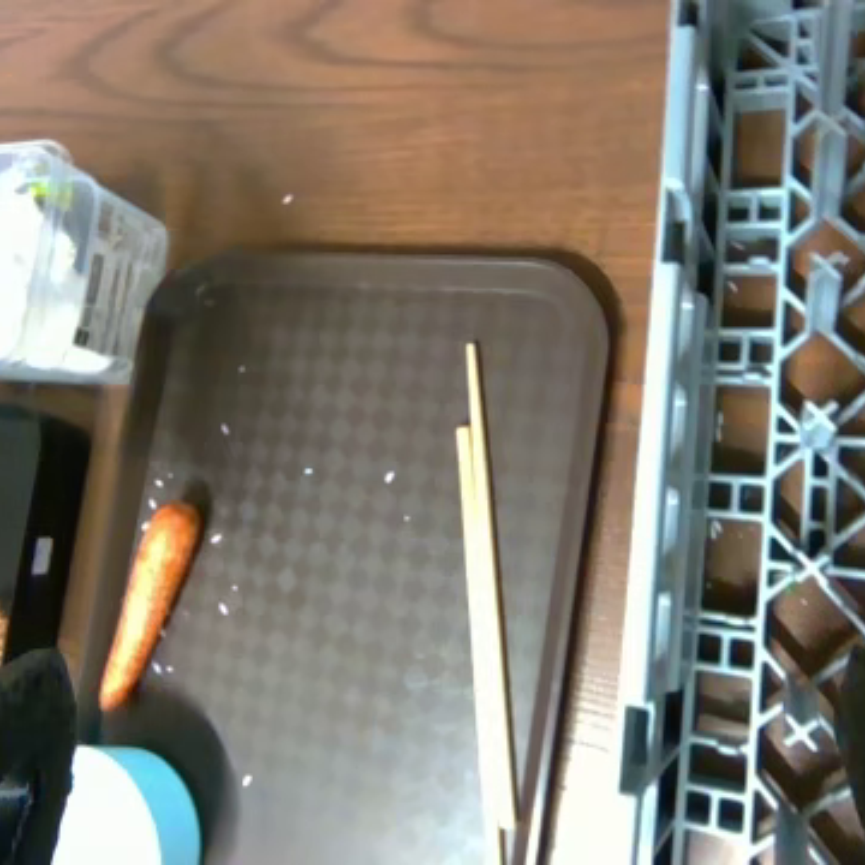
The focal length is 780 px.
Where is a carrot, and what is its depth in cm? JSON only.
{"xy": [166, 551], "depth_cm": 45.3}
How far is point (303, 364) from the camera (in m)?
0.460
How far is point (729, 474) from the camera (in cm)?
34.8
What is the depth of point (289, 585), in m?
0.442
